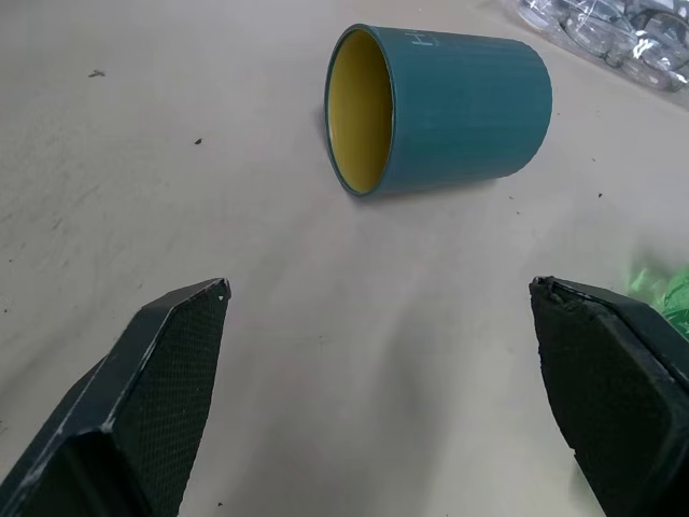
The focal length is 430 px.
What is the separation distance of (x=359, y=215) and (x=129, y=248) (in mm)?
101

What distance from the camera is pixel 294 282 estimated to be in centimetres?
17.4

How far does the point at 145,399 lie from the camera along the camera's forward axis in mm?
63

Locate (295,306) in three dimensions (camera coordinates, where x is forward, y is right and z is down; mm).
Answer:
(167, -17, 19)

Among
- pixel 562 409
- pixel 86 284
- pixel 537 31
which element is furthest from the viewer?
pixel 537 31

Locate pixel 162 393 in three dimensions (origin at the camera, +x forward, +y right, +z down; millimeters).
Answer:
(67, -28, 21)

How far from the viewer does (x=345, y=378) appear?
15.3 cm

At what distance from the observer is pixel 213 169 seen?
20.4cm

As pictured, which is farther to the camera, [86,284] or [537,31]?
[537,31]

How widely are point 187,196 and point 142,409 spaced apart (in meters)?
0.143

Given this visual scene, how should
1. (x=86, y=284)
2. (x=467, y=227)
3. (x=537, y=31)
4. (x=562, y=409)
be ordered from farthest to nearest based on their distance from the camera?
(x=537, y=31), (x=467, y=227), (x=86, y=284), (x=562, y=409)

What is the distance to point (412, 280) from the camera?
18.9 cm

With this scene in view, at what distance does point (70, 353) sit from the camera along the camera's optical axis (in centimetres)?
13.7

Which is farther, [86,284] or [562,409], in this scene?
[86,284]

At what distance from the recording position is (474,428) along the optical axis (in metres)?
0.154

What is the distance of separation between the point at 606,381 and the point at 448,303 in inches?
4.53

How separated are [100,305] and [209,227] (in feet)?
0.172

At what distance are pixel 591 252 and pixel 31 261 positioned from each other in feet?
0.851

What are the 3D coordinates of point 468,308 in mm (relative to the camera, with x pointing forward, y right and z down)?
(187, 57, 22)

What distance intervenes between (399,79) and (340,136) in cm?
6.0

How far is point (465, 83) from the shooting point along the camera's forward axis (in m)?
0.185

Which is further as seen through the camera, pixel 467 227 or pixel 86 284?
pixel 467 227

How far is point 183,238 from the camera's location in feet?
0.575
